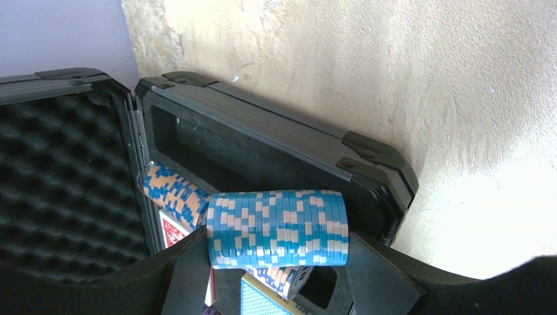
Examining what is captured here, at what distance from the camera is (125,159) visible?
259mm

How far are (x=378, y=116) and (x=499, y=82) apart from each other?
0.059m

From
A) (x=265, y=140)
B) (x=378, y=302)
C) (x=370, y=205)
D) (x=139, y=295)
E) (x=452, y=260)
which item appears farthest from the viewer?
(x=452, y=260)

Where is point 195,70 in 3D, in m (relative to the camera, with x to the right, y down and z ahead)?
(-0.077, -0.079, 0.248)

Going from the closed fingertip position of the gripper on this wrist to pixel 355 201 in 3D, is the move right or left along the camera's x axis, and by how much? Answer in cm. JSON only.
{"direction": "right", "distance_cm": 3.8}

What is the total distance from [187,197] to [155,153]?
0.054 meters

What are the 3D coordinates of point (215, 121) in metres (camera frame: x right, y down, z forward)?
(-0.042, -0.025, 0.179)

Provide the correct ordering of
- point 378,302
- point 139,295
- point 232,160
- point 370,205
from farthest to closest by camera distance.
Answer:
1. point 232,160
2. point 370,205
3. point 378,302
4. point 139,295

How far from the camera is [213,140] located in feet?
0.722

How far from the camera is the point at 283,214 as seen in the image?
0.137 metres

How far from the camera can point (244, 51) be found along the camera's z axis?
0.685ft

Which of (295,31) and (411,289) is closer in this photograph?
(411,289)

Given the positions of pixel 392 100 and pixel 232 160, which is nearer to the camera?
pixel 392 100

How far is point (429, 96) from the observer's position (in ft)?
0.491

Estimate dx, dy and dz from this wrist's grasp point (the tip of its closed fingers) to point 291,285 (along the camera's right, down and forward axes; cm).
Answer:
(0.7, 4.0, 2.8)

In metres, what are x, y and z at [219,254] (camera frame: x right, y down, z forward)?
(-0.030, 0.044, 0.134)

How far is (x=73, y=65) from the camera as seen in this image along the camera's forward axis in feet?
0.839

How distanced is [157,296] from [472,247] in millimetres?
174

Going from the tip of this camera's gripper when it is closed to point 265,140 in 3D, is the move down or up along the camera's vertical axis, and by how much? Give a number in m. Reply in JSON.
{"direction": "up", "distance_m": 0.048}

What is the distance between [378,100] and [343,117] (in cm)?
2.5

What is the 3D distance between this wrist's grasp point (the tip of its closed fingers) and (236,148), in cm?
8.2

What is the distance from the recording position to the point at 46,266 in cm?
24.7

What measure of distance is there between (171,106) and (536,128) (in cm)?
21.0

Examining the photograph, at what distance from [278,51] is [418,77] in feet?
0.299

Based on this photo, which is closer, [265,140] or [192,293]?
[192,293]

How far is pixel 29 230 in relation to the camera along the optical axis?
0.735ft

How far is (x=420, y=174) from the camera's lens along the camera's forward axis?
0.169m
